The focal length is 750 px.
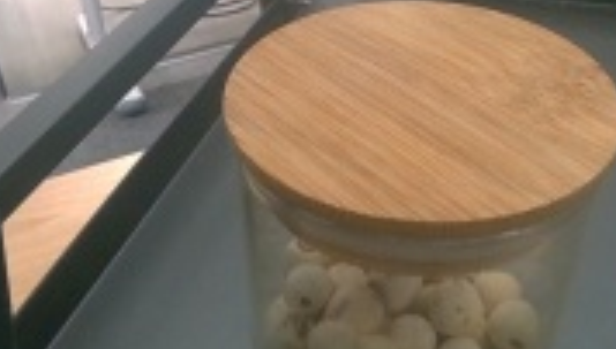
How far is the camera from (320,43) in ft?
0.44

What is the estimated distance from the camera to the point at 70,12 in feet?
7.07

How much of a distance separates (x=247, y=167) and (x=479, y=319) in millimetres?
43

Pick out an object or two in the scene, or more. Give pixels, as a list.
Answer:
- glass jar [423,250]

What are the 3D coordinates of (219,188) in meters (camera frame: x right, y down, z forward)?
(-0.026, 0.004, 0.220)

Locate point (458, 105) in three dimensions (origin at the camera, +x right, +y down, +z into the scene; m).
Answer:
(0.023, -0.011, 0.118)

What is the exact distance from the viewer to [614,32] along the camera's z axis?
0.960ft

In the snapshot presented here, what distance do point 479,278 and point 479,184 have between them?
0.051ft

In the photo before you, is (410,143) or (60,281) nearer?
(410,143)

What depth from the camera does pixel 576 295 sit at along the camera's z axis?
0.19 meters

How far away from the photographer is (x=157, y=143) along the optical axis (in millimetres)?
215

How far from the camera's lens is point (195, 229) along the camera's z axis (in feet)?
0.67

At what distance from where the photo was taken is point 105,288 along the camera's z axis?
7.38 inches

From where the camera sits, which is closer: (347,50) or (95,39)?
(347,50)

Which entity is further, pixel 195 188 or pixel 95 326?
pixel 195 188

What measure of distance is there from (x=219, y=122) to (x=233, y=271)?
0.07 meters

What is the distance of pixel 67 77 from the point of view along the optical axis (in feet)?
0.59

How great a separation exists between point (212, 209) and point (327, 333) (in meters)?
0.10
